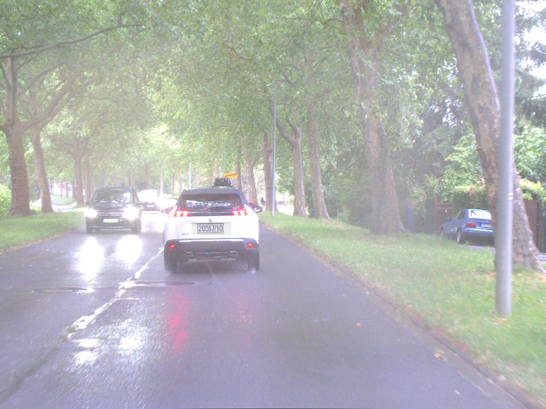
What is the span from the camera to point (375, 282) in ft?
60.0

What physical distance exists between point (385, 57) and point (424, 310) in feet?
68.0

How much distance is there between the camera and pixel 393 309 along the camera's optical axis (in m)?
15.0

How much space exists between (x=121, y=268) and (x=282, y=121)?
46.7 meters

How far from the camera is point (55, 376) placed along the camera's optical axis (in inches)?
373

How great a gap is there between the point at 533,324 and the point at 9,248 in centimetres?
1886

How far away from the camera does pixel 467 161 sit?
2366 inches

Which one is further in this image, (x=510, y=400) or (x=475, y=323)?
(x=475, y=323)

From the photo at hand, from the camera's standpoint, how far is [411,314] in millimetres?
14183

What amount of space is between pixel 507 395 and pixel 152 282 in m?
12.6

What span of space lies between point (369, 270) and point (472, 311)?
7269 mm

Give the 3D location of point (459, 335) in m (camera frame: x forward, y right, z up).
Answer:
(11.55, 1.84, -1.28)

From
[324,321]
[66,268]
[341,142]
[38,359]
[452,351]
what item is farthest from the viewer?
[341,142]

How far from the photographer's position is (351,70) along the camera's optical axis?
135 feet

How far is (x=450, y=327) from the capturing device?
1198cm

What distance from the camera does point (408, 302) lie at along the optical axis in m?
15.1

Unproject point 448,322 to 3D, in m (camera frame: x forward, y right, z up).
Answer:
(12.38, 1.86, -1.24)

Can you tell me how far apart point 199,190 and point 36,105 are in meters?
39.4

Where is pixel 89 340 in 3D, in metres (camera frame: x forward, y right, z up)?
(11.92, -1.87, -1.38)

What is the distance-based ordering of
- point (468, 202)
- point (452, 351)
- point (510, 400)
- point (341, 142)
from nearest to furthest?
point (510, 400), point (452, 351), point (468, 202), point (341, 142)

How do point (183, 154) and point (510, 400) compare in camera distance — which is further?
point (183, 154)

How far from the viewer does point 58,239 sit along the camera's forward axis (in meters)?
35.6

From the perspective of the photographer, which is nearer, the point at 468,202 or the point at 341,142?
the point at 468,202
